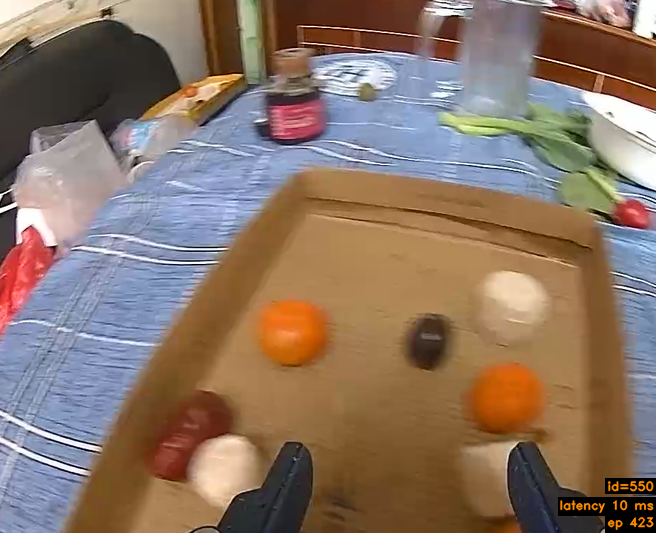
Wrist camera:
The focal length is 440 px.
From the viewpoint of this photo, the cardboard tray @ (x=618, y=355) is 17.2cm away.
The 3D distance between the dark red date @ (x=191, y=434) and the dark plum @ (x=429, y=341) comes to 11.6cm.
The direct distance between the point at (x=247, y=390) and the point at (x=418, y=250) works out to 14.0cm.
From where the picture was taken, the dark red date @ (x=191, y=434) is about 17.1cm away.
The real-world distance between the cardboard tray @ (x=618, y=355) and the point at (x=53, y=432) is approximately 30.1cm.
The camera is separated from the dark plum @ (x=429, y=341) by 20.0cm.
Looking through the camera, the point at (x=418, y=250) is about 28.1cm away.
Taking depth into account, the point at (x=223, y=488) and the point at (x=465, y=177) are 28.9cm apart.
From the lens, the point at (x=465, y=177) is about 34.1cm away.
